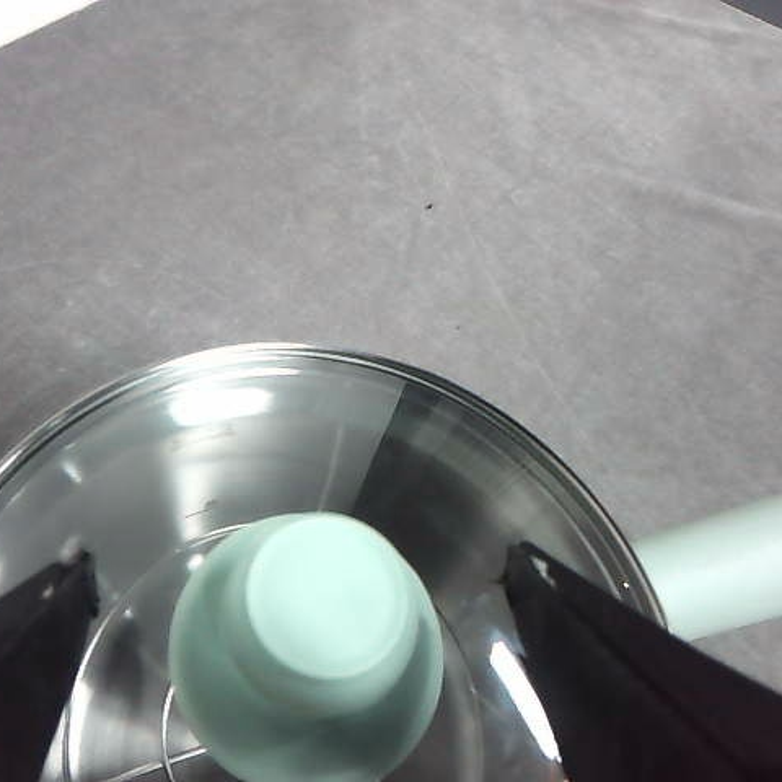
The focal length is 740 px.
**How much does the wrist need to advance for the fingertips to be even with the lid at <215, 440> (centimetres)? Digits only.**
6.7

**Need to know: does aligning with the lid at <215, 440> require a leftward move of the jaws? Return a boolean.**
true

